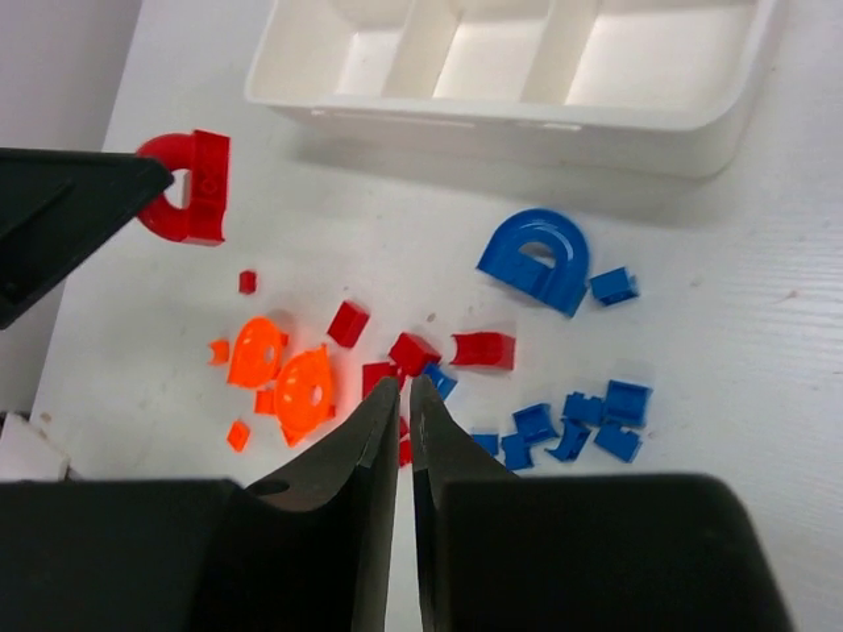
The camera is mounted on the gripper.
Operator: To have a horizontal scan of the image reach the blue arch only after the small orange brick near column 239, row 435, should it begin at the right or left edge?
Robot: left
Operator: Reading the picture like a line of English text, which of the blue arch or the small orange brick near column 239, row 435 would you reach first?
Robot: the small orange brick
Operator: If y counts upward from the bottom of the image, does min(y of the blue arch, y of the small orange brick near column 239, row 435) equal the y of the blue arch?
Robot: no
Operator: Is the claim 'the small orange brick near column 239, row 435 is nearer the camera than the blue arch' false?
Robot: yes
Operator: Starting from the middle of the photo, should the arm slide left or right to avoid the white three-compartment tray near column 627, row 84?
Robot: left
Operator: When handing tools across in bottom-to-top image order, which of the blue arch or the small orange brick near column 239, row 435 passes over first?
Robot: the small orange brick
